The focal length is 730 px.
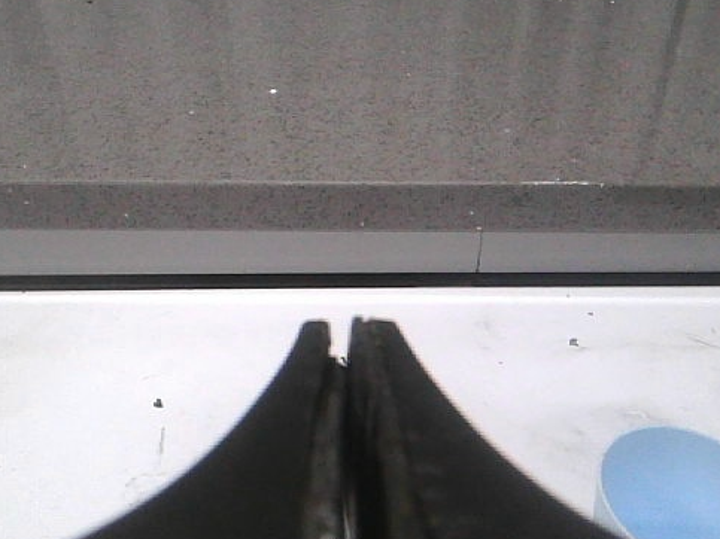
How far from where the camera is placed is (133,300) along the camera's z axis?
54.9 centimetres

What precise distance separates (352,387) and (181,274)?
0.476 meters

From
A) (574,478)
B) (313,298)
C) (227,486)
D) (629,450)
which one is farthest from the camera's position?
(313,298)

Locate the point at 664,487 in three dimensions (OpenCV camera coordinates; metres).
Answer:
(0.143, 0.102, 0.357)

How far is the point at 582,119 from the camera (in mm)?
584

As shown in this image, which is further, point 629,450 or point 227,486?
point 629,450

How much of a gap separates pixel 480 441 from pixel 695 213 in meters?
0.495

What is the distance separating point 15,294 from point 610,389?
1.410 ft

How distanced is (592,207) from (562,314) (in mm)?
82

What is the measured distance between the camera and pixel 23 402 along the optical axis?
47.0 centimetres

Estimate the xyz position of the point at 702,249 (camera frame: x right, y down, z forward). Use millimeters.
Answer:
(254, -16, 550)

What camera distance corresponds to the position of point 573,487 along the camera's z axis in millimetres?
425

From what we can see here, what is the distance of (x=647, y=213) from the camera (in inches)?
20.52

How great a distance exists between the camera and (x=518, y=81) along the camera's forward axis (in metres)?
0.647

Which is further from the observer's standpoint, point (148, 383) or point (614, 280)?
point (614, 280)

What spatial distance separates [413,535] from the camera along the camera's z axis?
0.069 m

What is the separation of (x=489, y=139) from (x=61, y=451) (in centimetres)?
36.2

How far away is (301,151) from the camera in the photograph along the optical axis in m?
0.540

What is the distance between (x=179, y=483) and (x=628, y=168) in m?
0.504

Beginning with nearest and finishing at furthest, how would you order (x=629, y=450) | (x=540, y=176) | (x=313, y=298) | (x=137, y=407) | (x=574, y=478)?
(x=629, y=450) < (x=574, y=478) < (x=137, y=407) < (x=540, y=176) < (x=313, y=298)

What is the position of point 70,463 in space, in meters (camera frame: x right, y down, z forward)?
(-0.167, 0.112, 0.436)

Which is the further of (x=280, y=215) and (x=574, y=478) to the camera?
(x=280, y=215)

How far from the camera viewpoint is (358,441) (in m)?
0.101
